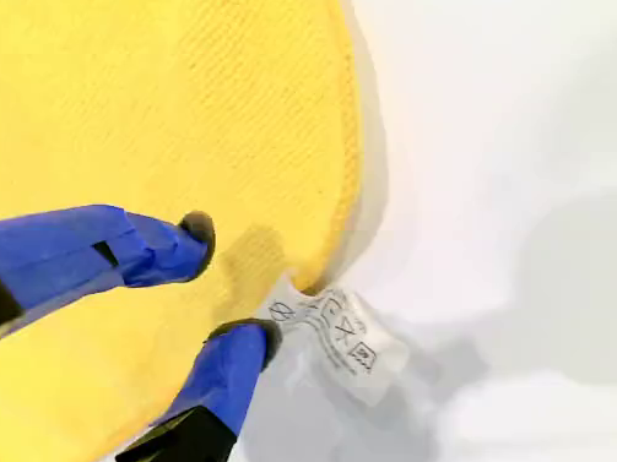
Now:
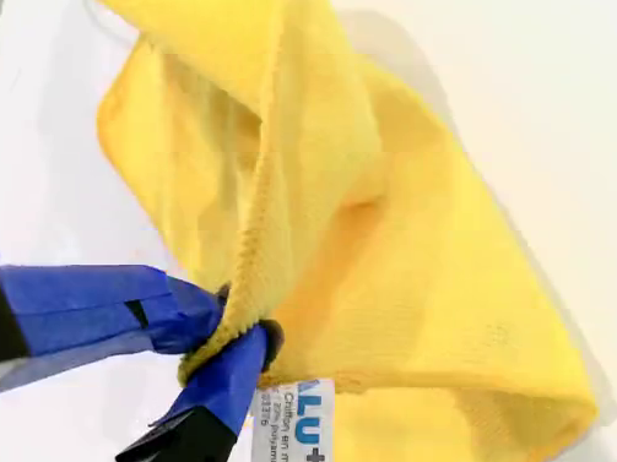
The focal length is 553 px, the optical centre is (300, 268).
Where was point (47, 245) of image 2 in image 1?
out of view
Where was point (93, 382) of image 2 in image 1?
out of view
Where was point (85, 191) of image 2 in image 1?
out of view
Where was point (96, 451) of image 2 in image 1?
out of view
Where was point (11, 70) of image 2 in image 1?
out of view
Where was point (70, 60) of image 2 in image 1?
out of view
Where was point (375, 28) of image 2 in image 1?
out of view
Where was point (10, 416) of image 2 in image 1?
out of view
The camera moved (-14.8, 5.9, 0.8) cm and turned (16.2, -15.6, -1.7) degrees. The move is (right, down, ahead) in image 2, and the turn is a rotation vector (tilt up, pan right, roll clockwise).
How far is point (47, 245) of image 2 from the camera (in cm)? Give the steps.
Match in image 1: out of view, so can't triangulate
Depth by eye ≈ 51.0 cm
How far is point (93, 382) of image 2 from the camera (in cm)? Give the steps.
Match in image 1: out of view, so can't triangulate
Depth by eye ≈ 44.7 cm
